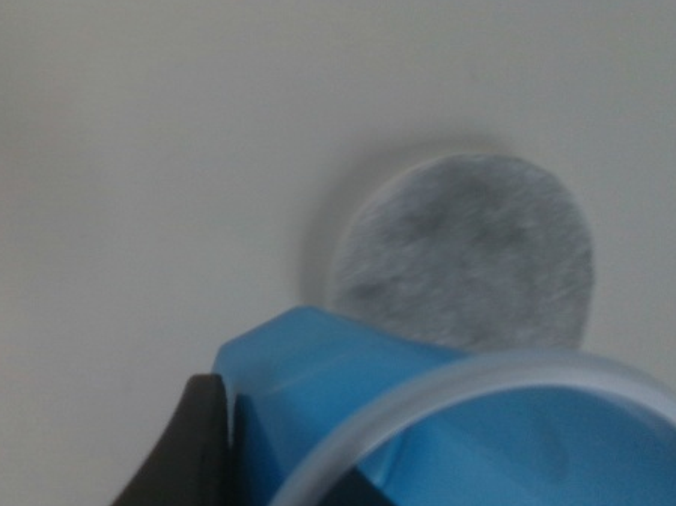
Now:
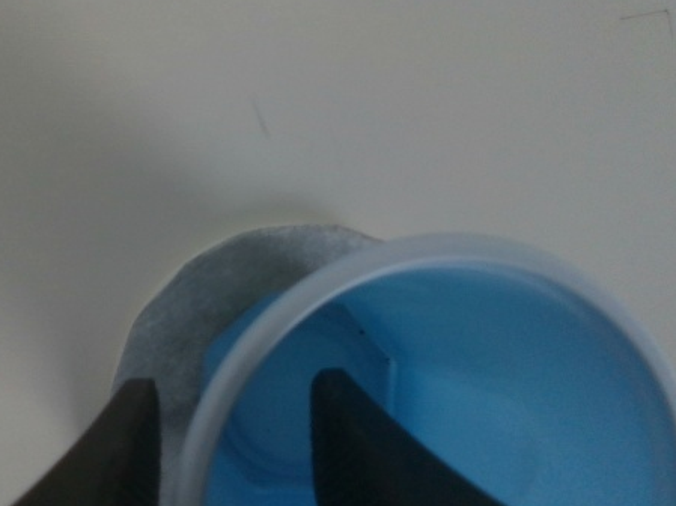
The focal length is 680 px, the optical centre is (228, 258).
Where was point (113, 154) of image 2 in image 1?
[356, 85]
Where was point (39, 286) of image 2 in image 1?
[292, 180]
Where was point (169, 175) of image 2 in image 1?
[394, 106]
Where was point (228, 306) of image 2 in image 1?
[430, 211]
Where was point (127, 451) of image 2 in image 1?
on the gripper
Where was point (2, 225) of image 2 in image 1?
[270, 130]
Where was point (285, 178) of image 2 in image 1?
[480, 118]
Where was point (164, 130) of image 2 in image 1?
[395, 71]
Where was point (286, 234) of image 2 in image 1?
[479, 161]
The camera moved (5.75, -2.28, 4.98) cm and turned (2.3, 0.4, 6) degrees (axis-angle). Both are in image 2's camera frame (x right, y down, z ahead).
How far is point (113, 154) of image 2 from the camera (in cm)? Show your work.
In image 1: (356, 85)
Lens distortion: small
Corrected for the turn = (356, 85) rotated by (-2.3, -0.4, -6) degrees = (333, 102)
Parallax in x = 333 - 113 = 220 px
Pixels from centre = 333 - 228 = 105 px
Depth = (focal length · move right - pixels from centre · move ahead) / parallax = (680 · 5.75 - 105 · 4.98) / 220 = (3910 - 522.9) / 220 = 3387.1 / 220 = 15.4 cm
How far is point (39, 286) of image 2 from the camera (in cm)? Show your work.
In image 1: (292, 180)
Lens distortion: small
Corrected for the turn = (292, 180) rotated by (-2.3, -0.4, -6) degrees = (280, 202)
Parallax in x = 280 - 39 = 241 px
Pixels from centre = 280 - 228 = 52 px
Depth = (focal length · move right - pixels from centre · move ahead) / parallax = (680 · 5.75 - 52 · 4.98) / 241 = (3910 - 258.96) / 241 = 3651.04 / 241 = 15.1 cm
